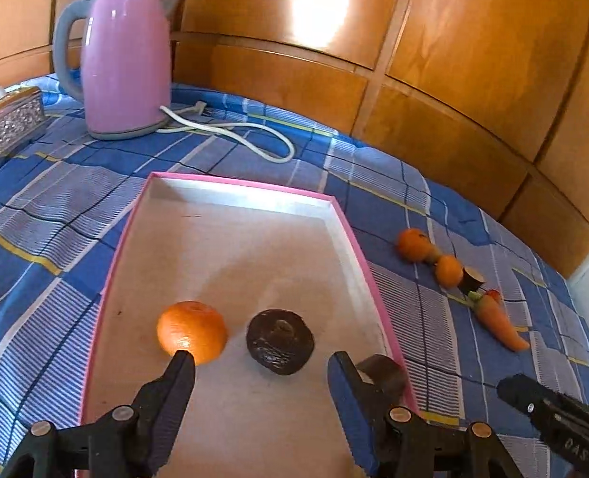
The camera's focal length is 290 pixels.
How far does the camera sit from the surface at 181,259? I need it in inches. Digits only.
8.6
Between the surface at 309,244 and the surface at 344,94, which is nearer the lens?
surface at 309,244
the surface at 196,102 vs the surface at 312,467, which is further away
surface at 196,102
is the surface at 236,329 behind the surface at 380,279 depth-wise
No.
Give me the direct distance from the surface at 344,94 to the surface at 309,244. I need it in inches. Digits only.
13.9
